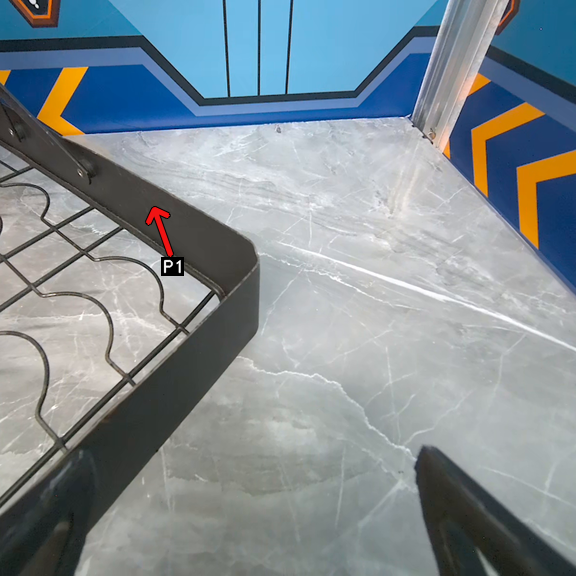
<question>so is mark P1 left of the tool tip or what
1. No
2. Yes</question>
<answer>2</answer>
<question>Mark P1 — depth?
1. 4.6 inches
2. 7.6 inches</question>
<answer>2</answer>
